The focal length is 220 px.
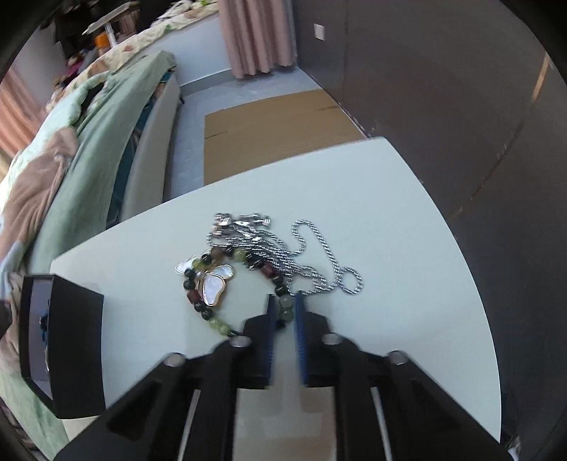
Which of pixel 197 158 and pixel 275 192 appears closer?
pixel 275 192

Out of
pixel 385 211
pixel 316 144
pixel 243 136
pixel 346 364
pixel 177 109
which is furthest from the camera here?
pixel 177 109

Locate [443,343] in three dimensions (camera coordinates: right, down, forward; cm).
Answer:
(10.4, 6.5, 10.2)

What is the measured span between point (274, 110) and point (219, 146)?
341mm

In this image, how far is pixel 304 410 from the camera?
10.1 centimetres

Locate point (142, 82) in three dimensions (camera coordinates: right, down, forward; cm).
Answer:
(-55.3, -62.8, 53.7)

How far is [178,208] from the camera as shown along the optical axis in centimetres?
17.1

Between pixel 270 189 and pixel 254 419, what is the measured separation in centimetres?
16.4

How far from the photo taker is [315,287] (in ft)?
0.432

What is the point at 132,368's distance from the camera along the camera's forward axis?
11.7 cm

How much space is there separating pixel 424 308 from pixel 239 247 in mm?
129

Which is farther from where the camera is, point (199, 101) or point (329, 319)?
point (199, 101)

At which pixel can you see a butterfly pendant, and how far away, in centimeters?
(214, 283), 13.6 centimeters

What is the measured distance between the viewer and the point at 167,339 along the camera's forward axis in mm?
126

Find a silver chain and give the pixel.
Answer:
[301,255]

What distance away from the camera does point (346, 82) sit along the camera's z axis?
29.75 inches

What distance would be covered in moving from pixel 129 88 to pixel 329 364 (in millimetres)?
891

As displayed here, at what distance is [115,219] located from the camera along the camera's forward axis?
383mm

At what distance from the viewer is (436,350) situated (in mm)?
101
